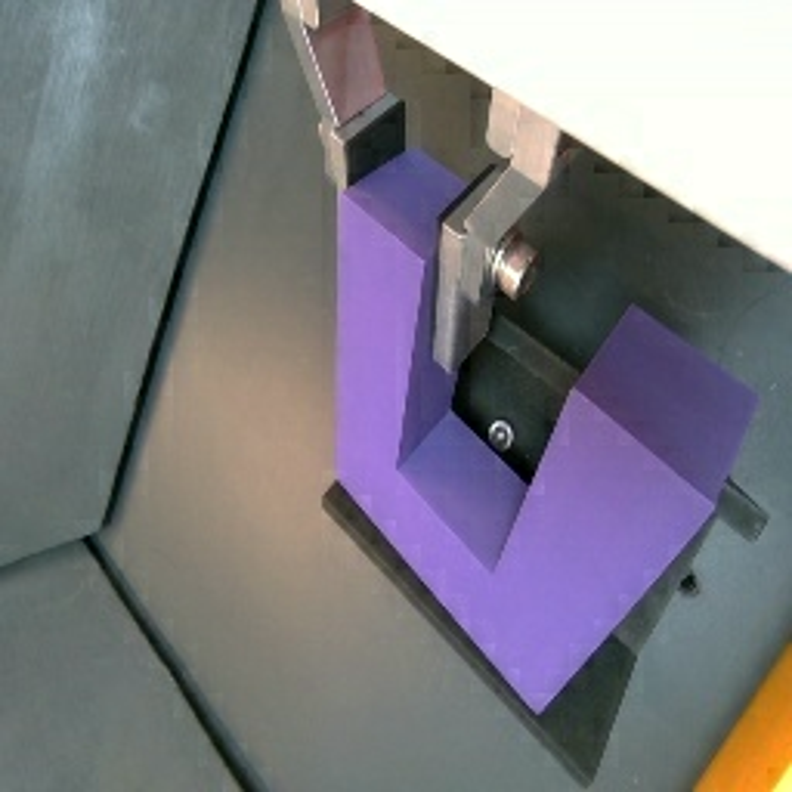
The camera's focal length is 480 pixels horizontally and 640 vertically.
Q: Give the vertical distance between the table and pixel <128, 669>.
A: It's 1.7 centimeters up.
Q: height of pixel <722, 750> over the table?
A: Its height is 0.0 centimeters.
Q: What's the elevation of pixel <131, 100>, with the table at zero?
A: Its height is 3.7 centimeters.
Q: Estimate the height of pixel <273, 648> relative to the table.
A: It's 0.0 centimeters up.
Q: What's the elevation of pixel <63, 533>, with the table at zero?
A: Its height is 2.2 centimeters.
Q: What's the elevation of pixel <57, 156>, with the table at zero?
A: Its height is 5.5 centimeters.
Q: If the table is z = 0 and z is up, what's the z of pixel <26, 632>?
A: Its height is 4.0 centimeters.
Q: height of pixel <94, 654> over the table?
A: It's 2.4 centimeters up.
